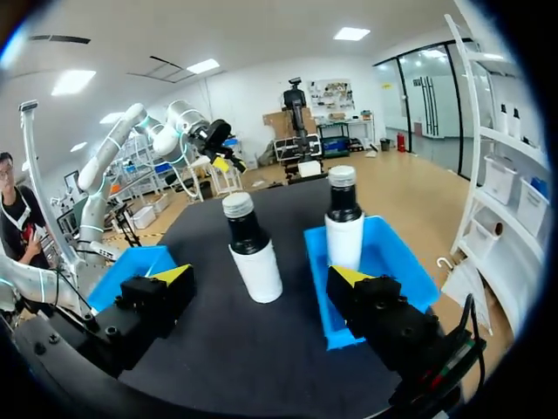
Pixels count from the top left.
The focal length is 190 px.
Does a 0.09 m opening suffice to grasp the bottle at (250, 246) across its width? Yes.
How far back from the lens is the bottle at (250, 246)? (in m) Its depth is about 0.250 m.
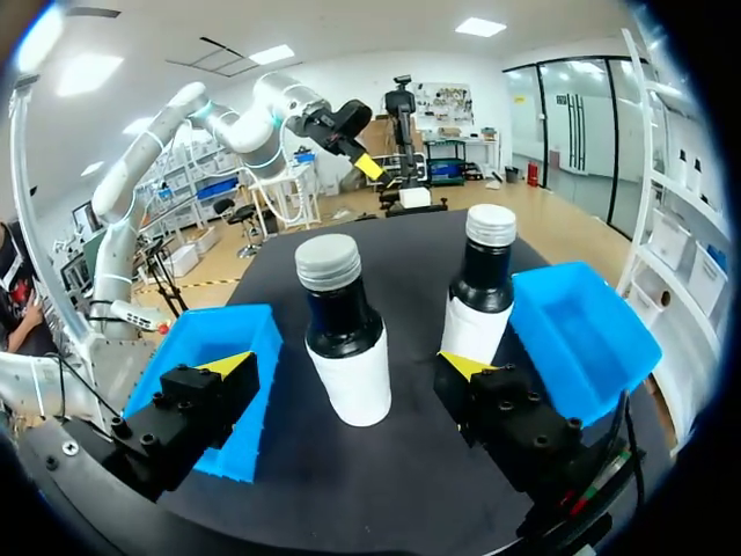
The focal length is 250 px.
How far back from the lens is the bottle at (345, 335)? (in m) Its depth is about 0.157 m.
